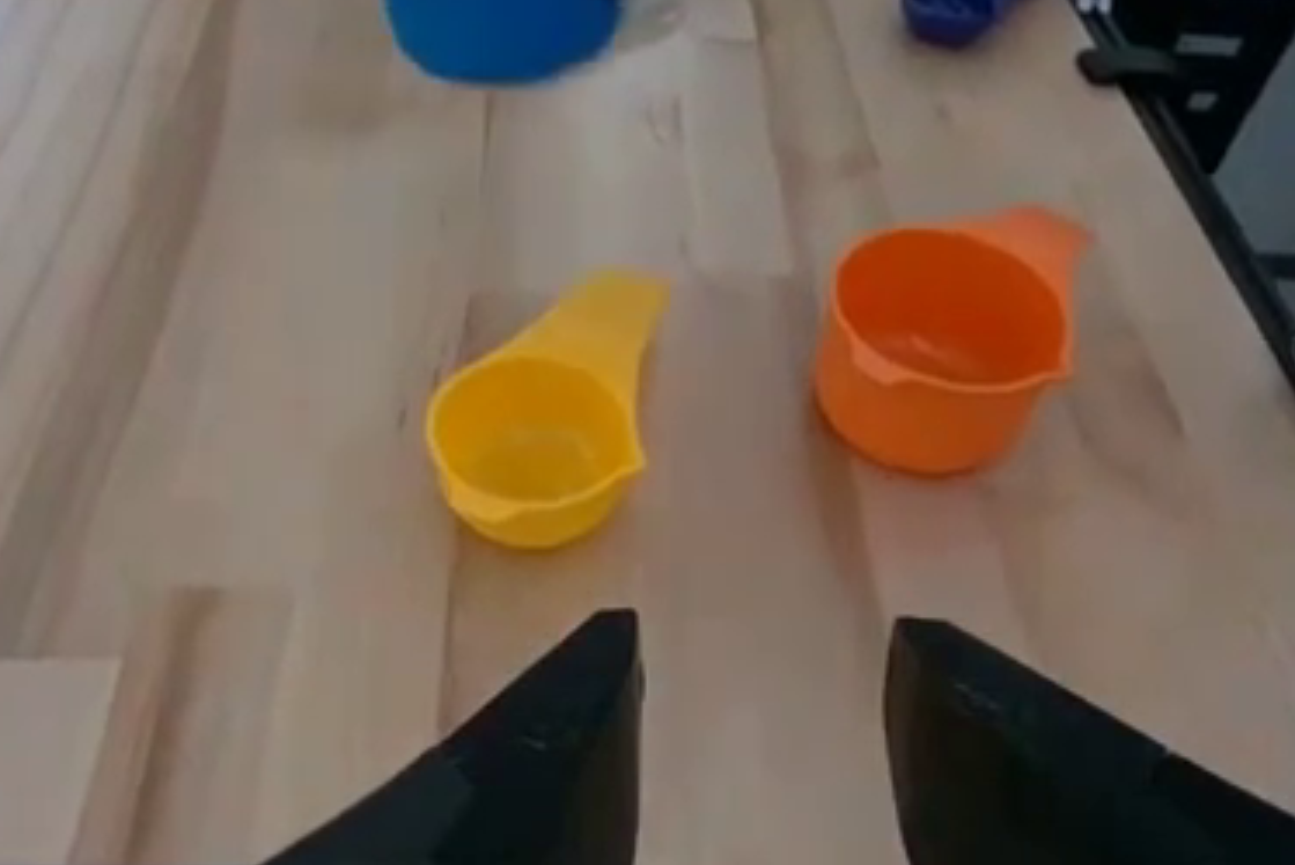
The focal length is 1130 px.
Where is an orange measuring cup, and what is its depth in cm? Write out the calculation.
Pixel: (942, 349)
Endpoints: (928, 474), (962, 219)
Size in pixels = sqrt((962 - 928)^2 + (474 - 219)^2) = 257 px
Physical size ≈ 9.6 cm
Depth = focal length * physical size / size in pixels = 1130 * 9.6 / 257 = 42.2 cm
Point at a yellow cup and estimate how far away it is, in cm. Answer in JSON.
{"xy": [536, 411], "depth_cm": 38.5}
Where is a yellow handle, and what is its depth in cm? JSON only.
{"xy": [588, 331], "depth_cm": 39.0}
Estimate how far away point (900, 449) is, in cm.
39.5
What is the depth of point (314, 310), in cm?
42.7
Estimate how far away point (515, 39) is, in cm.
33.0
